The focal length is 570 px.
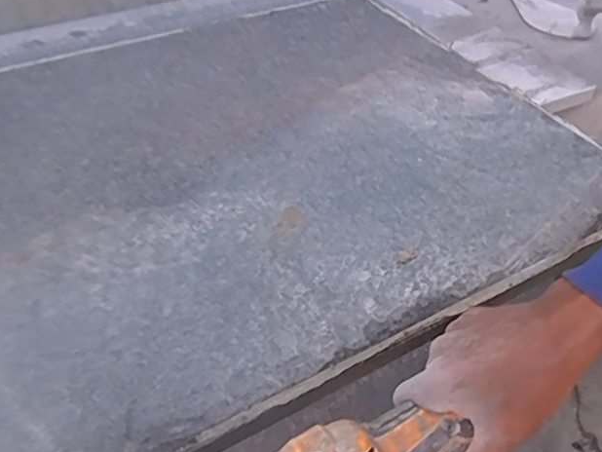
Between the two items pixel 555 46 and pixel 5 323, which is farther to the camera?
pixel 555 46

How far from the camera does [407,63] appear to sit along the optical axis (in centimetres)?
70.0

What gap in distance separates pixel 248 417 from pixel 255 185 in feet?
0.78

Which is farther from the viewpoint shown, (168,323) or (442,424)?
(168,323)

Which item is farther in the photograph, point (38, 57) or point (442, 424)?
point (38, 57)

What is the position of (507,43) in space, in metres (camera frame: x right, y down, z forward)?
(0.277, -0.243, 0.734)

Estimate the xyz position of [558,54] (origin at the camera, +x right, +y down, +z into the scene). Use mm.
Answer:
(349, -232, 731)

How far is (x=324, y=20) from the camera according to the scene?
82.7 cm

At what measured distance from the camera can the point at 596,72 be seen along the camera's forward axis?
27.17 inches

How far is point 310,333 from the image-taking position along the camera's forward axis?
408 mm

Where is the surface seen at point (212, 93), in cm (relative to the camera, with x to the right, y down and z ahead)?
(-9.2, -15.0, 68.5)

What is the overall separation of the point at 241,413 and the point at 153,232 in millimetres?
199

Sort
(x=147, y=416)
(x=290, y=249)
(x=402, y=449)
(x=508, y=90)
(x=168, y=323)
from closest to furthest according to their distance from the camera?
(x=402, y=449), (x=147, y=416), (x=168, y=323), (x=290, y=249), (x=508, y=90)

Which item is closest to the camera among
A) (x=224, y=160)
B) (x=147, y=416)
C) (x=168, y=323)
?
(x=147, y=416)

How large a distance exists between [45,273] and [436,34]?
56.0 cm

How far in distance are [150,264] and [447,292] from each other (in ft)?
0.77

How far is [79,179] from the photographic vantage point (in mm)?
578

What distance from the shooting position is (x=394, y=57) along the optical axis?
712 millimetres

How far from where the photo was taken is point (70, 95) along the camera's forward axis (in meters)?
0.70

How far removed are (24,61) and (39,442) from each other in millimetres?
543

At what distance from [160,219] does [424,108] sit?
0.976 ft

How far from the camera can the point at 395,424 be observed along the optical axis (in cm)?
34.5

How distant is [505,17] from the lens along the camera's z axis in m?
0.85
